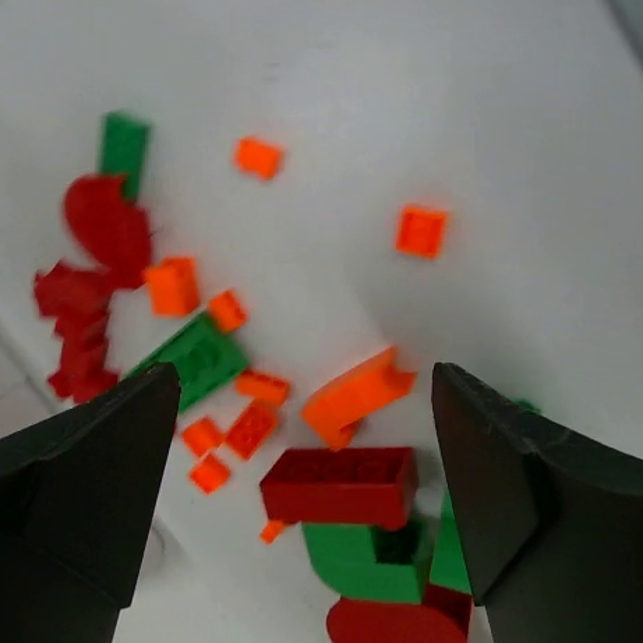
After a 90-degree clockwise rotation of the image, is the green brick at <208, 360> positioned above or below the red lego at <356, 486>? Answer: Above.
After trading the spots of the small orange brick at <421, 225> and the green brick at <208, 360>, which way would the small orange brick at <421, 225> have moved in the picture, left or right? Answer: Left.
If you scatter-plot the objects' pixel coordinates on matplotlib's default y-up axes without inverting them, which of the green brick at <208, 360> or the red lego at <356, 486> is plotted higher? Answer: The red lego.
Going from the top of the image toward the bottom, which do you get to later: the red lego at <356, 486> or the small orange lego at <260, 158>? Answer: The red lego.
If this picture were projected onto a translucent screen, which side would the small orange brick at <421, 225> be on for someone watching from behind it: right or left? Answer: Left.
